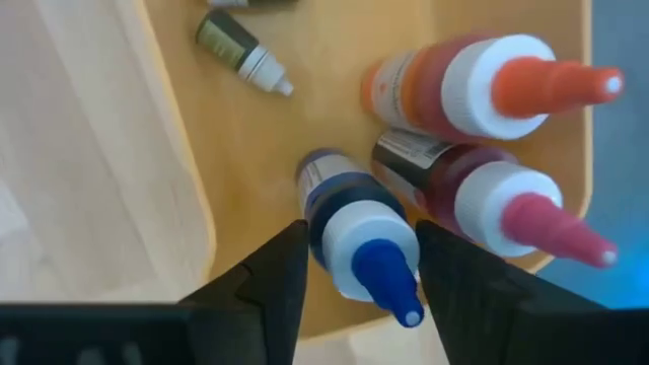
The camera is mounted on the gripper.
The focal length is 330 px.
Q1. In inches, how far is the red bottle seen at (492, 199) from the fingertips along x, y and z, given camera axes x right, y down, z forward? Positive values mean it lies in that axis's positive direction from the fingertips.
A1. [1.6, -0.5, -0.4]

